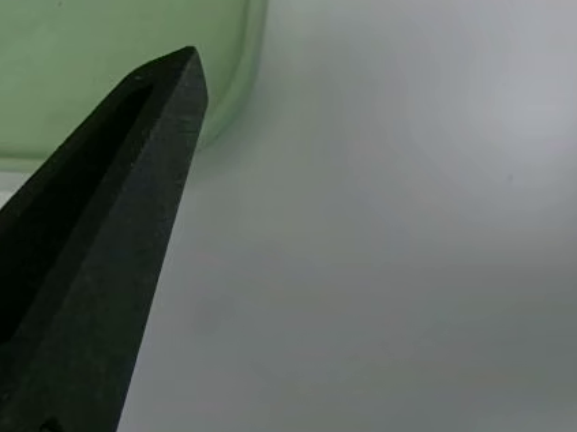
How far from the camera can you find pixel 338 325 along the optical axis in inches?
8.67

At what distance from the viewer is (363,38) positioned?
0.761 feet

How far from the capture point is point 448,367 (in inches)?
8.33

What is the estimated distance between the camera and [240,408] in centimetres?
22.3

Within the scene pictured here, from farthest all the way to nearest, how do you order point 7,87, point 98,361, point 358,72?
1. point 7,87
2. point 358,72
3. point 98,361

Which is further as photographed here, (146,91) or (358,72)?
(358,72)

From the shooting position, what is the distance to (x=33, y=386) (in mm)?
78

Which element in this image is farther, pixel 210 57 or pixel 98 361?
pixel 210 57

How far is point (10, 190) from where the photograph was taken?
0.248 meters

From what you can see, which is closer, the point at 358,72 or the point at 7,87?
the point at 358,72

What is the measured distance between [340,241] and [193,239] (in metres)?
0.038

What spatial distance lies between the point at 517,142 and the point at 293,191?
58 mm

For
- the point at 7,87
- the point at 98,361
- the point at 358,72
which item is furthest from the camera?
the point at 7,87

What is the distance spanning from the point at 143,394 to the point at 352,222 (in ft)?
0.211

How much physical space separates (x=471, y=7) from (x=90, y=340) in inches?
6.50

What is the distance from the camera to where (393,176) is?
0.223 metres

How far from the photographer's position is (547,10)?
0.221m

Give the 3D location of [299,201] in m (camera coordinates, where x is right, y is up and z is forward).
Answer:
(0.003, 0.004, 0.228)

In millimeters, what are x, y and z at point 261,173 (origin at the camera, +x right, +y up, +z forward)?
(-6, 11, 232)

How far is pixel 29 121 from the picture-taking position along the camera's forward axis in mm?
250

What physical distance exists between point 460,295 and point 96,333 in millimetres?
137

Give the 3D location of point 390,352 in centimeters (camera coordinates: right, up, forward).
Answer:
(2.5, -3.2, 21.6)

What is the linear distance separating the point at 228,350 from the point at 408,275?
4.7cm
